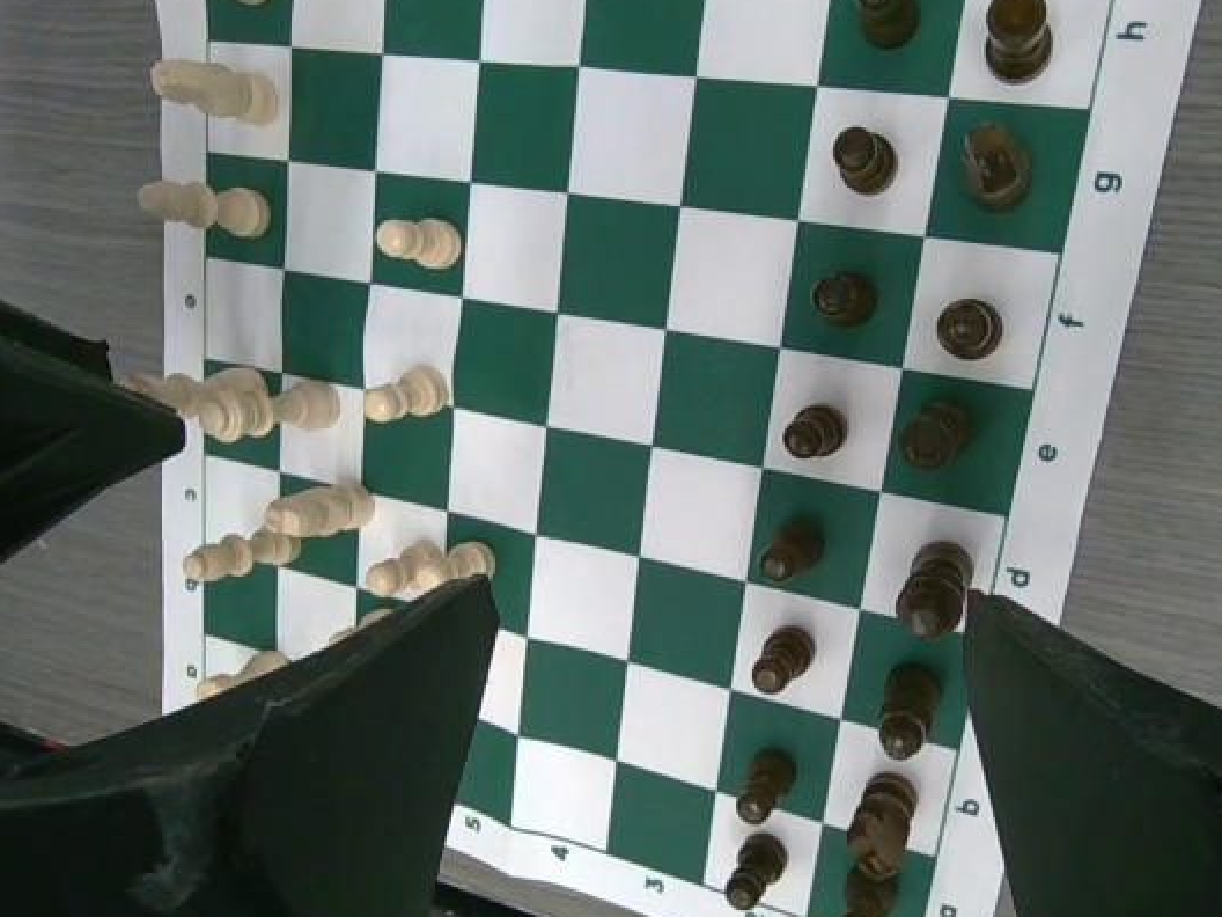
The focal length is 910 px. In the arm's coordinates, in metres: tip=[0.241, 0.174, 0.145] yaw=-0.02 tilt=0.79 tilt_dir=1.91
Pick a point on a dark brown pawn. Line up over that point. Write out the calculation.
Dark brown pawn: at (769, 774)
Spot straight below the gripper: (874, 503)
Error right in the picture ≈ -0.029 m
Error up in the picture ≈ -0.089 m
Picture right, in the arm's axes = (cos(yaw), sin(yaw)) = (cos(-0.02), sin(-0.02)) = (1.000, -0.020)
Picture up, in the arm's axes = (-sin(yaw), cos(yaw)) = (0.020, 1.000)
Move = error right * picture right + error up * picture up = -0.029 * (1.000, -0.020) + (-0.089) * (0.020, 1.000) = (-0.031, -0.088) m
Goal = tip + move = (0.241, 0.174) + (-0.031, -0.088) = (0.210, 0.086) m
Distance to move = sqrt((-0.031)^2 + (-0.088)^2) = 0.093 m
Already lined up (within 0.02 m)? 0.093 >= 0.02, so no
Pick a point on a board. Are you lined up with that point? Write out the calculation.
Board: at (621, 119)
Spot straight below the gripper: (874, 503)
Error right in the picture ≈ -0.079 m
Error up in the picture ≈ 0.113 m
Picture right, in the arm's axes = (cos(yaw), sin(yaw)) = (cos(-0.02), sin(-0.02)) = (1.000, -0.020)
Picture up, in the arm's axes = (-sin(yaw), cos(yaw)) = (0.020, 1.000)
Move = error right * picture right + error up * picture up = -0.079 * (1.000, -0.020) + 0.113 * (0.020, 1.000) = (-0.077, 0.115) m
Goal = tip + move = (0.241, 0.174) + (-0.077, 0.115) = (0.164, 0.289) m
Distance to move = sqrt((-0.077)^2 + 0.115^2) = 0.138 m
Lined up (within 0.02 m)? 0.138 >= 0.02, so no
